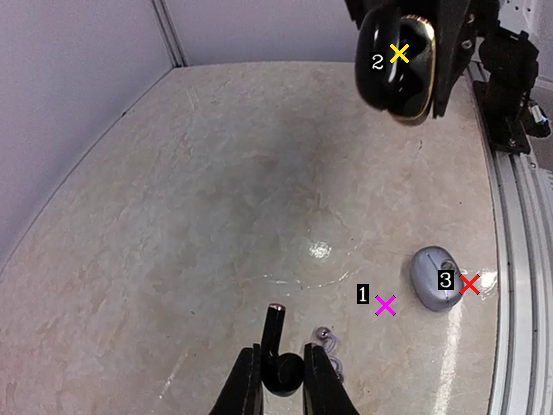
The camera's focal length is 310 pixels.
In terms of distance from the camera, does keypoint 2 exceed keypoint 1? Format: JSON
{"estimate": false}
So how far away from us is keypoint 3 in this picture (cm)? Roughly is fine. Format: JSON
{"estimate_cm": 25}
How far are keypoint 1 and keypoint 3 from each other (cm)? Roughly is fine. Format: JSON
{"estimate_cm": 9}
